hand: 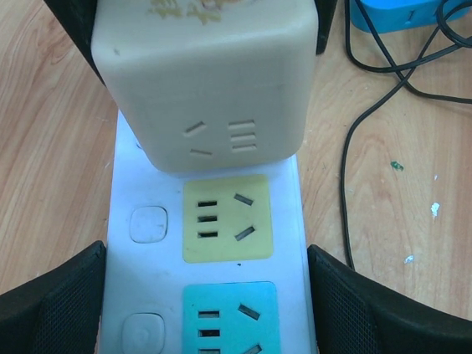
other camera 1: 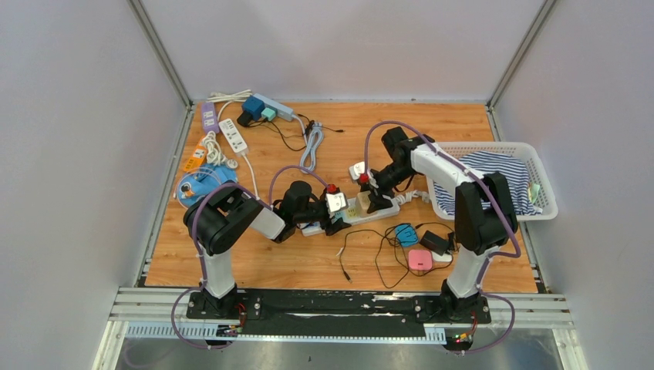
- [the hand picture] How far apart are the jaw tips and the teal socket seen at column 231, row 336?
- 1.5 inches.
